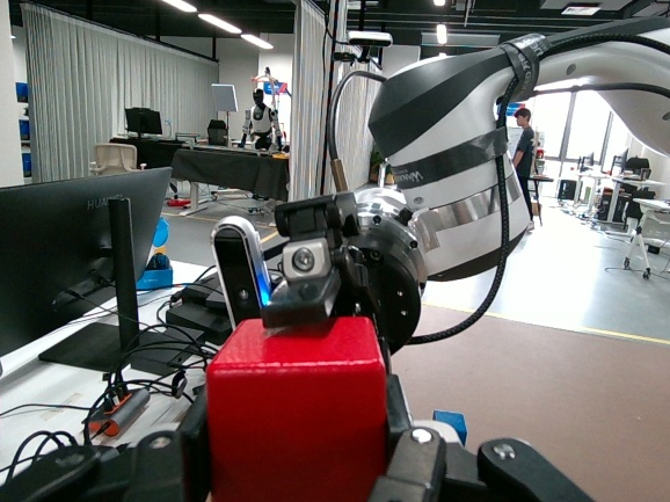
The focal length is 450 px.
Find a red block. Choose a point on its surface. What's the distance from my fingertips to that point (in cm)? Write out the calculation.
Where the fingertips would meet: pixel (304, 398), depth ≈ 16.4 cm
Red block: pixel (297, 397), depth ≈ 12.2 cm
Forward = object depth - fingertip depth = 12.2 - 16.4 = -4.2 cm
Right of the fingertips ≈ 0.1 cm
Down from the fingertips ≈ -1.6 cm
Total distance = sqrt(forward^2 + right^2 + down^2) = sqrt((-4.2)^2 + 0.1^2 + (-1.6)^2) = 4.5 cm
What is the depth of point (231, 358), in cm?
12.9
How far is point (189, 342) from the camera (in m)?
0.932
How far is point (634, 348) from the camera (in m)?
1.215
